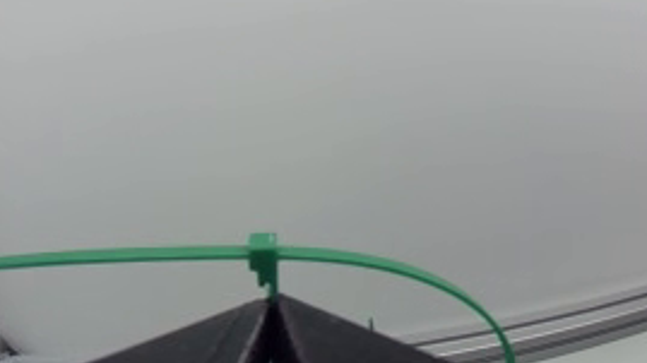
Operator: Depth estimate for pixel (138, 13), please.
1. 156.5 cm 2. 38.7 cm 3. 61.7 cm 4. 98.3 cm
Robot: 2
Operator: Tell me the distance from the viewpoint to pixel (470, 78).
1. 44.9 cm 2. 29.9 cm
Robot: 1
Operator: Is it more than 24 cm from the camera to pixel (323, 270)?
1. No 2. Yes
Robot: 2
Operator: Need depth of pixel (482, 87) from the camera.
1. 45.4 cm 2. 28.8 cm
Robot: 1
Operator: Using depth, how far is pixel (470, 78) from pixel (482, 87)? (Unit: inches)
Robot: 0.6 in
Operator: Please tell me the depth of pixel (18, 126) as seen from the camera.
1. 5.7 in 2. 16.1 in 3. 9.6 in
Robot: 2
